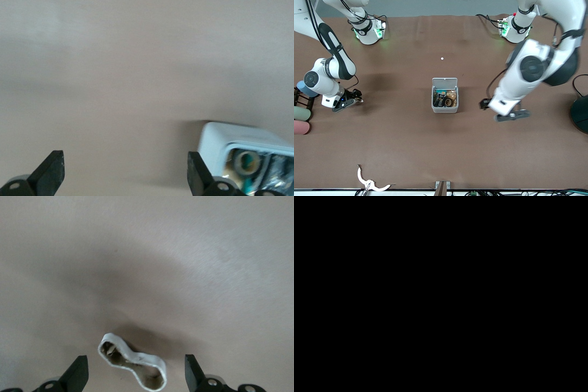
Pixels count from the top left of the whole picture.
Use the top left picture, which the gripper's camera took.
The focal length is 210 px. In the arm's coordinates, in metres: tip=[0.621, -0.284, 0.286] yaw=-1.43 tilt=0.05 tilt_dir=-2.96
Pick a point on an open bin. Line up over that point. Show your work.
Open bin: at (254, 162)
Going straight down, the gripper lands at: (134, 96)
Offset right in the picture ≈ 0.207 m
Offset up in the picture ≈ -0.101 m
Picture right, in the arm's axes = (cos(yaw), sin(yaw)) = (cos(-1.43), sin(-1.43)) = (0.140, -0.990)
Picture up, in the arm's axes = (-sin(yaw), cos(yaw)) = (0.990, 0.140)
Move = offset right × picture right + offset up × picture up = 0.207 × (0.140, -0.990) + (-0.101) × (0.990, 0.140) = (-0.071, -0.219) m
Goal = tip + move = (0.621, -0.284) + (-0.071, -0.219) = (0.550, -0.503) m
Length of the move = √((-0.071)² + (-0.219)²) = 0.230 m
Lined up before moving (within 0.02 m)? 0.230 ≥ 0.02, so no
